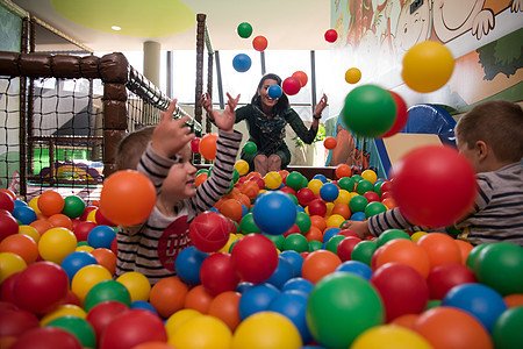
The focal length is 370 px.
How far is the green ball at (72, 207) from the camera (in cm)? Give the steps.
Edges: (62, 210), (85, 209)
Physical size ≈ 10.9 cm
Size in the image = sqrt((85 - 62)^2 + (210 - 209)^2) = 23 px
Distance = focal length * physical size / size in the image = 370 * 10.9 / 23 = 175.3 cm
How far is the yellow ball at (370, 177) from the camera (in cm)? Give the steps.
Edges: (362, 172), (376, 180)
Physical size ≈ 11.0 cm
Size in the image = sqrt((376 - 362)^2 + (180 - 172)^2) = 16 px
Distance = focal length * physical size / size in the image = 370 * 11.0 / 16 = 254.4 cm
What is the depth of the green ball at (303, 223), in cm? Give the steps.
Edges: (303, 212), (303, 234)
Physical size ≈ 9.1 cm
Size in the image = 234 - 212 = 22 px
Distance = focal length * physical size / size in the image = 370 * 9.1 / 22 = 153.0 cm
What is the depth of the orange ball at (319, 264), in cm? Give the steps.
Edges: (301, 277), (336, 255)
Physical size ≈ 10.3 cm
Size in the image = sqrt((336 - 301)^2 + (277 - 255)^2) = 41 px
Distance = focal length * physical size / size in the image = 370 * 10.3 / 41 = 93.0 cm
